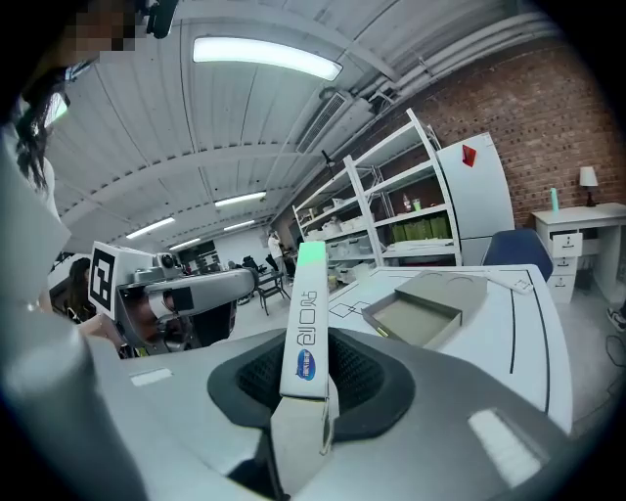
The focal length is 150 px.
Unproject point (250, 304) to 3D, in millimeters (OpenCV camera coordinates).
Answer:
(-1542, 1289, 3387)

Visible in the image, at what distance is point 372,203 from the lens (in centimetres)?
244.5

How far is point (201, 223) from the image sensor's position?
4.463 metres

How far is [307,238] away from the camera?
3384mm

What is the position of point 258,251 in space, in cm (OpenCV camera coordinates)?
(-219.5, -3.3, 573.8)

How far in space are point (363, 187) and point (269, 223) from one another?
439.7 centimetres

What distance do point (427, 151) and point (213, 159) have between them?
9.087ft

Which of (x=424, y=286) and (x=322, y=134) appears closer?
(x=424, y=286)

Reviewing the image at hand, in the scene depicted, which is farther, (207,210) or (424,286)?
(207,210)

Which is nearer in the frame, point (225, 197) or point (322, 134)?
point (322, 134)

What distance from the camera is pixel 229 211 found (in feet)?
15.020

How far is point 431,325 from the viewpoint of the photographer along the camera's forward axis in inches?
11.81

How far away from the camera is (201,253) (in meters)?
5.052

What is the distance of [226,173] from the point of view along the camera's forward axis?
2.569 m

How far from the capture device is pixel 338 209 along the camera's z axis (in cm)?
247.0

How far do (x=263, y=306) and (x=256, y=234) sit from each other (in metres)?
3.573

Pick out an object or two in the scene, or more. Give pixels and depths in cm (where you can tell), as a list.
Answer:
- open box (422, 312): 35.7 cm
- bandage box (305, 323)

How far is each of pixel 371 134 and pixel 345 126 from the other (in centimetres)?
46.3
